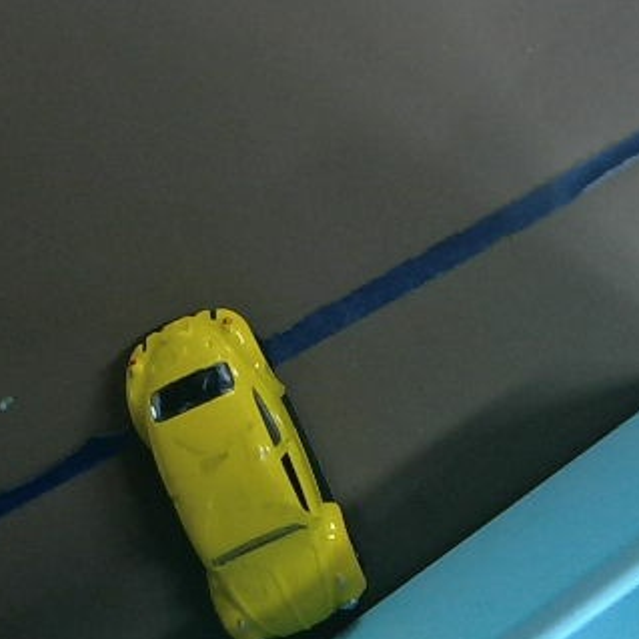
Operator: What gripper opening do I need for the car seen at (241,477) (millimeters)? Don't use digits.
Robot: Forty-two millimetres
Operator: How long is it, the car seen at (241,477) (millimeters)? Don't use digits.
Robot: One hundred one millimetres
